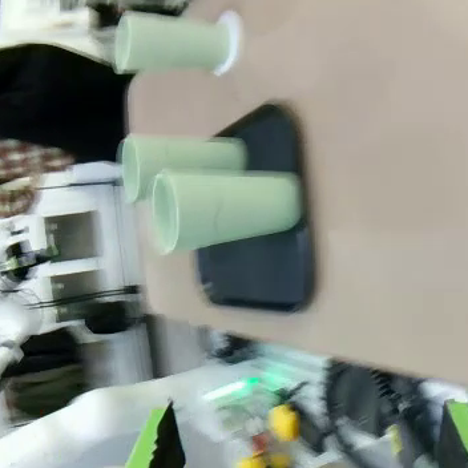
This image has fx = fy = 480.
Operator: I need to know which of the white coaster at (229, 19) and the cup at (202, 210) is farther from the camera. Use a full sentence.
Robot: Given the white coaster at (229, 19) and the cup at (202, 210), the farther one from the lens is the white coaster.
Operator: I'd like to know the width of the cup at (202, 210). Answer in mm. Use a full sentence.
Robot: From the image, the width of the cup at (202, 210) is estimated at 74 millimeters.
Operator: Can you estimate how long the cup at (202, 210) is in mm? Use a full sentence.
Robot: The physical length of the cup at (202, 210) comes to roughly 172 millimeters.
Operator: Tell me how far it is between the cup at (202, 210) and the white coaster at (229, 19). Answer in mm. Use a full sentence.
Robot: Measured point to point, the cup at (202, 210) and the white coaster at (229, 19) are 368 millimeters apart.
